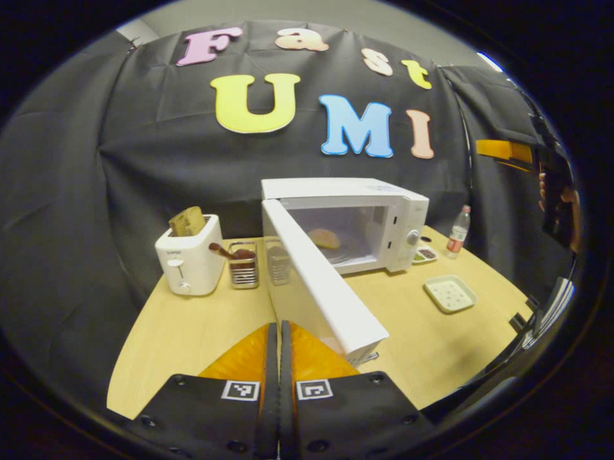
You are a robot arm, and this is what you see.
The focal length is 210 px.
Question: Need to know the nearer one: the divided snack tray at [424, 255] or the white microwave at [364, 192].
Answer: the white microwave

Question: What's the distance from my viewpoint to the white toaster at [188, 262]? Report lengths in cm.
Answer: ~40.8 cm

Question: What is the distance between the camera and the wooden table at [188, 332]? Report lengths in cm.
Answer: ~33.8 cm

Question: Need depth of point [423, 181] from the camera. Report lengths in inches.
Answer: ~37.2 in

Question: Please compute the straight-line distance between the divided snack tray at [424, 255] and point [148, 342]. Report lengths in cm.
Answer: ~91.0 cm

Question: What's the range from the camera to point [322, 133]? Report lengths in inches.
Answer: ~29.2 in

